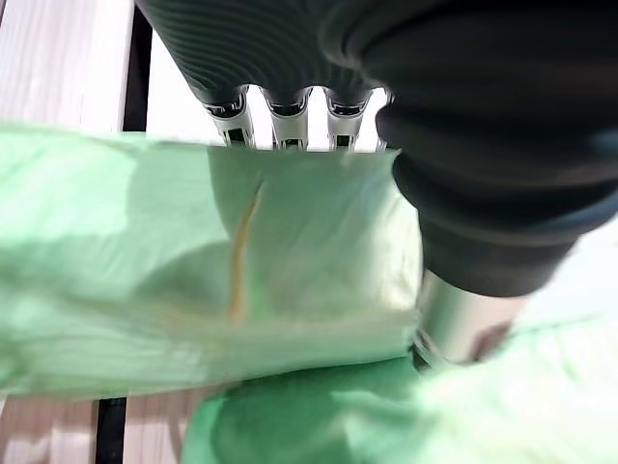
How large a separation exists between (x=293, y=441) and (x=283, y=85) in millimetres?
138

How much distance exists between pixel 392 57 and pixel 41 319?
15.4 cm

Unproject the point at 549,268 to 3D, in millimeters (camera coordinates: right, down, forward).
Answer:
(55, 4, 71)

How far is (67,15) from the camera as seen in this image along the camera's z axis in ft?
0.497

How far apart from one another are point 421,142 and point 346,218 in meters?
0.086

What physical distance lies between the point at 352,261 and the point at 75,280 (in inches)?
4.76

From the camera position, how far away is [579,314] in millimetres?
163

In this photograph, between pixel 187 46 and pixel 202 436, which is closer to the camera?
pixel 187 46

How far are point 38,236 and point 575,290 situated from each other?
266mm

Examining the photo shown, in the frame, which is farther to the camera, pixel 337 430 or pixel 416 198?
pixel 337 430

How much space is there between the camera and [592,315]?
0.532ft

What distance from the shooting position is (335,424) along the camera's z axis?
0.136 metres

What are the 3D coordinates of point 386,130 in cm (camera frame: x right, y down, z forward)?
(1.6, -2.6, 6.6)

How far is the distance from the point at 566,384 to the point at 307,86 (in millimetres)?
186

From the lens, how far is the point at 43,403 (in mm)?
130

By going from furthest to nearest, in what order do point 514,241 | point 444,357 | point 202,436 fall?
point 202,436 > point 444,357 > point 514,241

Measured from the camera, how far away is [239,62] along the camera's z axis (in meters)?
0.078

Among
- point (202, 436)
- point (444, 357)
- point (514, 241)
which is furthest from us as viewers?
point (202, 436)

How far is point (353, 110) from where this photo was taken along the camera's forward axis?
124 mm

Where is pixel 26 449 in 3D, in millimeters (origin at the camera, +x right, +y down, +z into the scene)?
(-121, 84, 124)

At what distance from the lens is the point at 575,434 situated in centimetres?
14.5

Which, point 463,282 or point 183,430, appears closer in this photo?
point 463,282

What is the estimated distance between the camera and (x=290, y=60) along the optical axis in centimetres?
7.4
